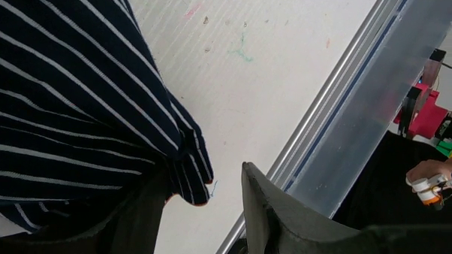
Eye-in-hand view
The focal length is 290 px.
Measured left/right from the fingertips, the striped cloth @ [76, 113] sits 3.9cm to the left.
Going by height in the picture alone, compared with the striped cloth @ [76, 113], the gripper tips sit lower.
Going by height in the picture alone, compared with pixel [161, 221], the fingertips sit higher.
